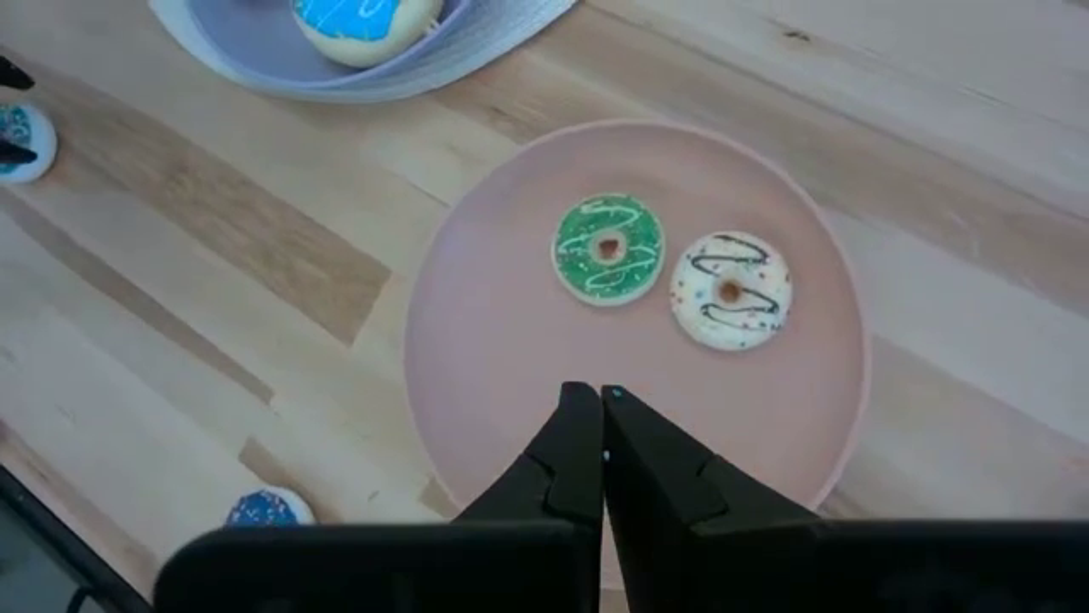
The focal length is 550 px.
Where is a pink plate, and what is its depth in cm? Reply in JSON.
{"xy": [504, 339], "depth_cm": 26.3}
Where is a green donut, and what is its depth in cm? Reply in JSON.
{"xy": [610, 237], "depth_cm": 24.0}
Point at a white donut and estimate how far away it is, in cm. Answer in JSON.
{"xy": [732, 292], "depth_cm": 22.6}
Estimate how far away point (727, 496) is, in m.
0.063
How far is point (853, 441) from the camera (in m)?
0.208
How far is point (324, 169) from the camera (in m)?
0.302
